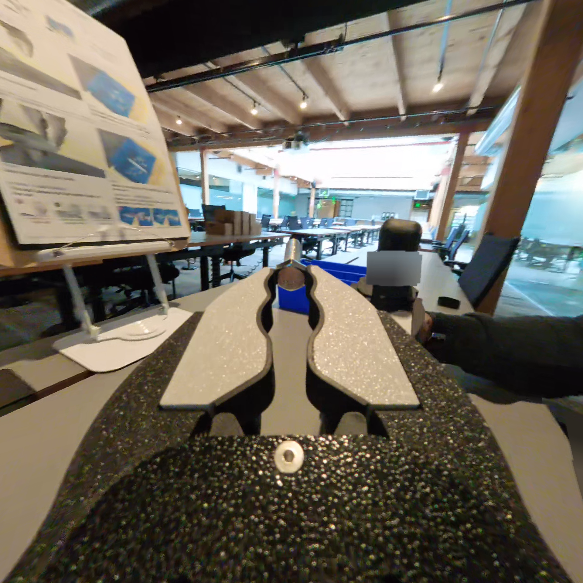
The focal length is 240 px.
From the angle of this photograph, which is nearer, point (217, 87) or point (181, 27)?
point (181, 27)

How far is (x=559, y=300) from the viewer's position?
128.93 inches

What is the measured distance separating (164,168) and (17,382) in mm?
447

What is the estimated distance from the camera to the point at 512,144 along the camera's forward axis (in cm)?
134.1

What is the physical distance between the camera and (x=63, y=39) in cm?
40.8

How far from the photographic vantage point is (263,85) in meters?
4.623

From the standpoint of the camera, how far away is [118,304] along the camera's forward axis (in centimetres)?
233.2

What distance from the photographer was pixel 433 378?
0.234 ft

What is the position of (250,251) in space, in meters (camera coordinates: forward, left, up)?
(3.139, 0.520, 0.512)

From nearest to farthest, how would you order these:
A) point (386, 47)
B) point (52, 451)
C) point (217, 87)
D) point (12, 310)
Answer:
point (52, 451) → point (12, 310) → point (386, 47) → point (217, 87)

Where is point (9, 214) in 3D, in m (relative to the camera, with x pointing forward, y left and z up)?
(0.323, 0.373, 0.102)

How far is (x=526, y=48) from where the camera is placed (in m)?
3.233

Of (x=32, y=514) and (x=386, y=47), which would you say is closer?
(x=32, y=514)

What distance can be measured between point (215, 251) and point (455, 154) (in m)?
5.301

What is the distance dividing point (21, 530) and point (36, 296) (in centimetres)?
357.1

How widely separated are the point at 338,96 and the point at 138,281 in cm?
515.7

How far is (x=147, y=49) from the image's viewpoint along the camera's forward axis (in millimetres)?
2583

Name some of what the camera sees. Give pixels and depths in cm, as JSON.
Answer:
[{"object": "silver bolt", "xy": [292, 252], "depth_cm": 14.4}, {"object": "grey table", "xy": [63, 407], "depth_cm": 29.0}, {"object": "printed sheet", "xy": [82, 132], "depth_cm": 40.3}]
